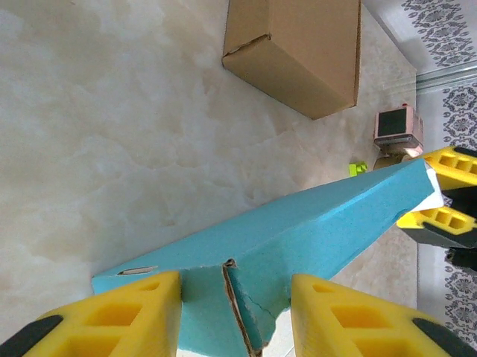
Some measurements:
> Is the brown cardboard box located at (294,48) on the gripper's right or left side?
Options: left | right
right
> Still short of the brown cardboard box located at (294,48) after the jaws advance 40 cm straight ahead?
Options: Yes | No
No
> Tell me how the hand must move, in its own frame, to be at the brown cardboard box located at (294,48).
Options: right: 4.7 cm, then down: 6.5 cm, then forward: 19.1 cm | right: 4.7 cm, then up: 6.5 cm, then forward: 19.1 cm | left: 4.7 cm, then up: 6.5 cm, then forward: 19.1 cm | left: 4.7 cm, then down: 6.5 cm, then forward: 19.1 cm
right: 4.7 cm, then up: 6.5 cm, then forward: 19.1 cm
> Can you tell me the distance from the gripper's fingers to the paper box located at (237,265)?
1.5 cm
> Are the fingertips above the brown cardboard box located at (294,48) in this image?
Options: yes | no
no
